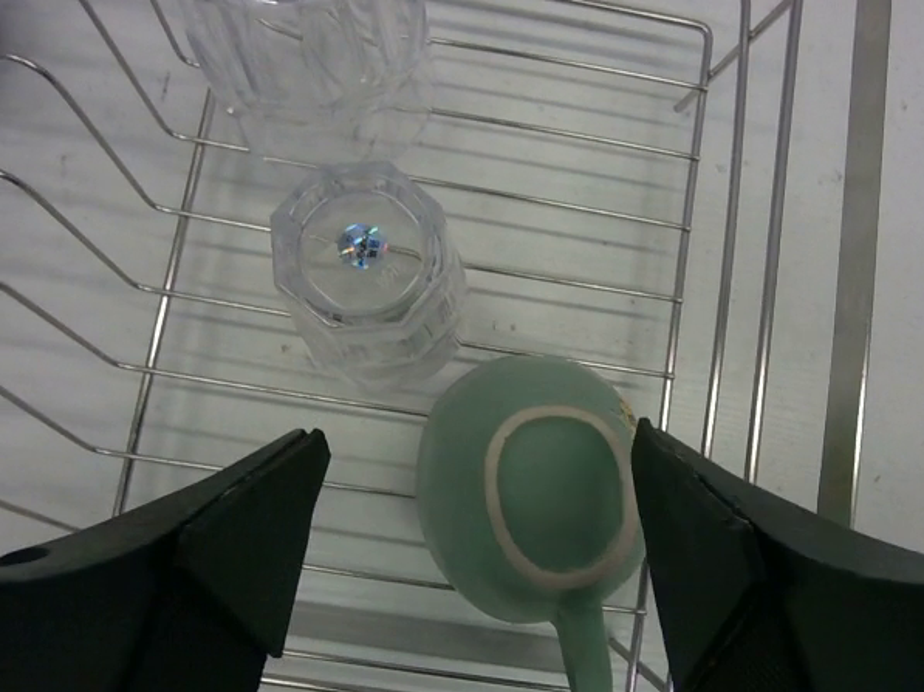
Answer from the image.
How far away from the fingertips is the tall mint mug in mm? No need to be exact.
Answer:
About 13 millimeters
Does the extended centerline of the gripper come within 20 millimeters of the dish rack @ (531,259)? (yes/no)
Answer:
No
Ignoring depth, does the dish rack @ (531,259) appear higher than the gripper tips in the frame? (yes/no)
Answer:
Yes
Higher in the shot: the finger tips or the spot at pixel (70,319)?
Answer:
The spot at pixel (70,319)
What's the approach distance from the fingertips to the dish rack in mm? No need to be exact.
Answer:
About 129 millimeters
